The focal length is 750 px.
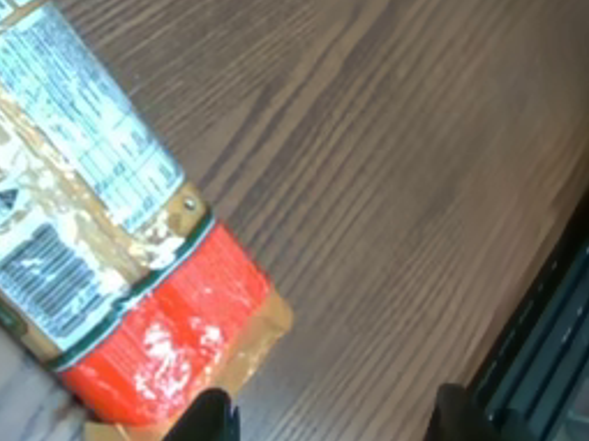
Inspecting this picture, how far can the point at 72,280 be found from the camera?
261 mm

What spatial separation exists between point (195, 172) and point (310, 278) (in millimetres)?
78

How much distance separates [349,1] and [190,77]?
4.09 inches

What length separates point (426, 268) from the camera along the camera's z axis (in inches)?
15.88

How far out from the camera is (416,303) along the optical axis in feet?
1.31

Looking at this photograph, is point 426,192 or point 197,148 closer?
point 197,148

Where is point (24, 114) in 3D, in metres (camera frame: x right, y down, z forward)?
(-0.088, -0.035, 0.246)

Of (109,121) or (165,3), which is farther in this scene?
(165,3)

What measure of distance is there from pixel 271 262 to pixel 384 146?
9.1cm

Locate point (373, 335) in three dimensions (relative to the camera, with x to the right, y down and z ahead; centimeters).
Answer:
(3.9, 5.7, 38.0)

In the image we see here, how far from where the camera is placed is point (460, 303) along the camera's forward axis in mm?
419

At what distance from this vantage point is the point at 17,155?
0.25 m

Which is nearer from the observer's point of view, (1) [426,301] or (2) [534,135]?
(1) [426,301]

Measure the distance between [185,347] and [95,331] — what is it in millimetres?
35

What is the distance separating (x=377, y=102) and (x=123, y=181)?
164 mm

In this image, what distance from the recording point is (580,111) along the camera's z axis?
496mm

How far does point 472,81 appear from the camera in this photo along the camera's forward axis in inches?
16.92

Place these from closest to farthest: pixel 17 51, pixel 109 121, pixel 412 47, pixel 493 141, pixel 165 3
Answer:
pixel 17 51 → pixel 109 121 → pixel 165 3 → pixel 412 47 → pixel 493 141

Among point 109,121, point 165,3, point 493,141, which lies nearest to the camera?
point 109,121

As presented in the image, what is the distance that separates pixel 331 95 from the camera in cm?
36.6

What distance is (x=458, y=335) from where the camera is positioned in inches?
16.43

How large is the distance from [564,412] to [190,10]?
1.017 feet

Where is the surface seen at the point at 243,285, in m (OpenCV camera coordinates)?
(-0.020, 0.025, 0.297)
